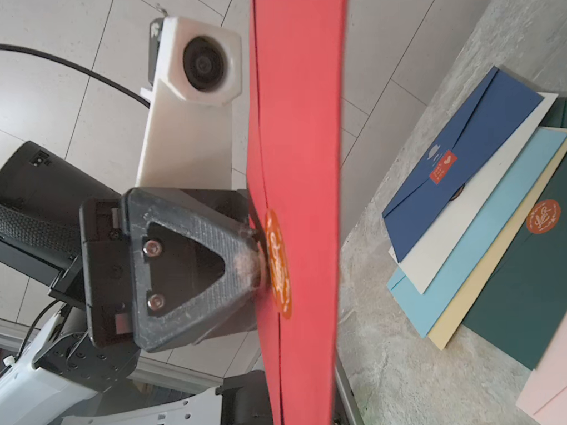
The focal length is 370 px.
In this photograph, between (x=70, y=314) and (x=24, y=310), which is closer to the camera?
(x=70, y=314)

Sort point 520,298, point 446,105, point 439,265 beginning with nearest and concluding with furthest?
point 520,298 < point 439,265 < point 446,105

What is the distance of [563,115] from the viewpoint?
13.34 inches

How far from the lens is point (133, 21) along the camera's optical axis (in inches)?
22.09

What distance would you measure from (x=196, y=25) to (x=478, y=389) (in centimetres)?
33.6

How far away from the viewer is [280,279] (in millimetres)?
103

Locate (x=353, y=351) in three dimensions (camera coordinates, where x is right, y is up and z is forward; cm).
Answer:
(9.7, -18.1, 49.6)

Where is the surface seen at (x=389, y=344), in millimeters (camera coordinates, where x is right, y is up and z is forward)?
(130, -151, 435)

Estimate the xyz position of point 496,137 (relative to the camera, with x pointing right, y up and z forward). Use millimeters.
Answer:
(232, 75, 396)

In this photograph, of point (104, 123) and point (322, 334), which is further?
point (104, 123)

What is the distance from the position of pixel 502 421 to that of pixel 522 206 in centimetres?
18.2

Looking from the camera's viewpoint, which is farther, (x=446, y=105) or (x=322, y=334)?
(x=446, y=105)

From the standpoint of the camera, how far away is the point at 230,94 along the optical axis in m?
0.217

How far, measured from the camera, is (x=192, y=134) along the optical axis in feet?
0.710

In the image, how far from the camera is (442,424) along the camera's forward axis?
326 millimetres

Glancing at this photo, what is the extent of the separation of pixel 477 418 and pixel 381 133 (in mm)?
451

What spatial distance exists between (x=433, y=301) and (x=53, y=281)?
349 mm

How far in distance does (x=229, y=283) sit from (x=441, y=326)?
313 mm

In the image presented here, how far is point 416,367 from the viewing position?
0.382 meters

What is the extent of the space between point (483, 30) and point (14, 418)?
25.92 inches

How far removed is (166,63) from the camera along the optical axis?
0.199 metres

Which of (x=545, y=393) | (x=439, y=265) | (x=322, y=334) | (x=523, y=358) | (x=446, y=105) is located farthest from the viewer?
(x=446, y=105)

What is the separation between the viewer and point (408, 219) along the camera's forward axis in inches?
19.22
